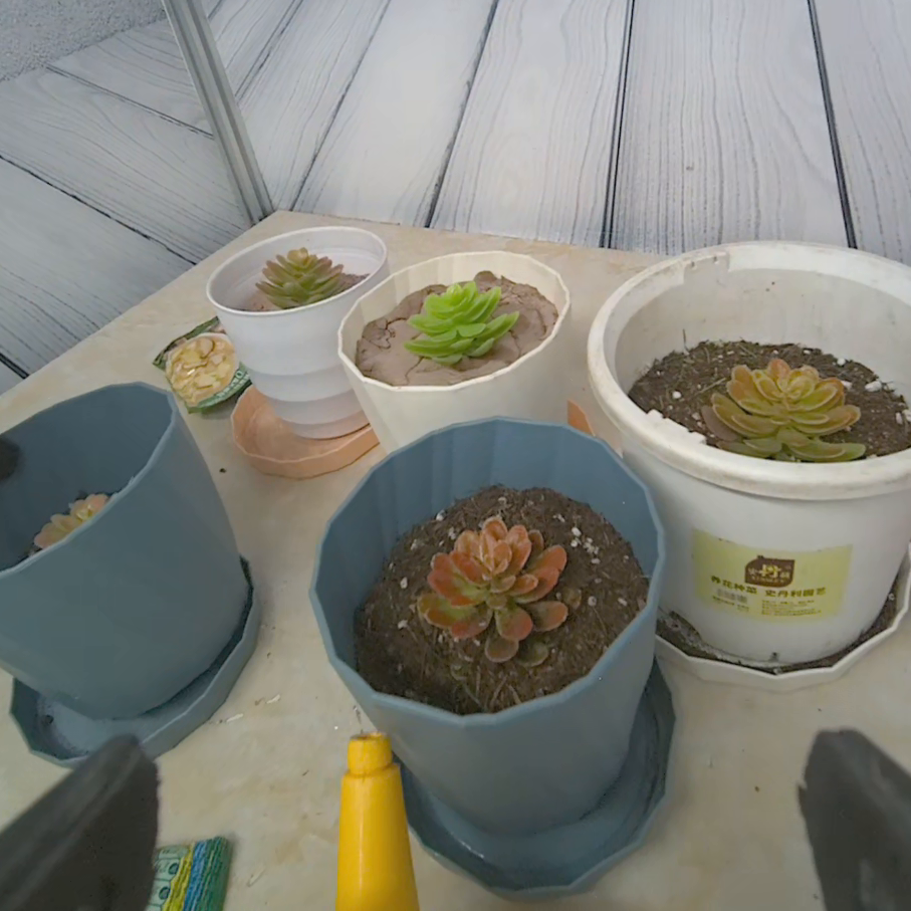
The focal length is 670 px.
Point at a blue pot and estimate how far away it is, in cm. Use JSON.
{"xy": [108, 618], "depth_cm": 30.7}
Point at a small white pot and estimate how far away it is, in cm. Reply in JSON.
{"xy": [784, 534], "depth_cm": 26.6}
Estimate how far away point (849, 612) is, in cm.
29.9
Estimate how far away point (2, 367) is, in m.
0.708
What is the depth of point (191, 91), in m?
0.858
